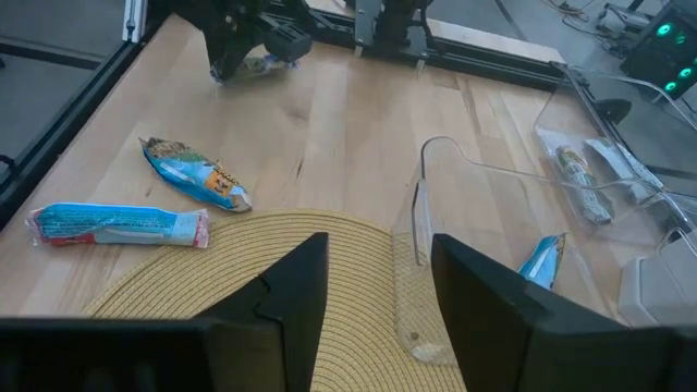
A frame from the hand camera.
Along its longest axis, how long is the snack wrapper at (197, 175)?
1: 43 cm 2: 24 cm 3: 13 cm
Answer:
3
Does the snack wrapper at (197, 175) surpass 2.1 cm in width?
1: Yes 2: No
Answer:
1
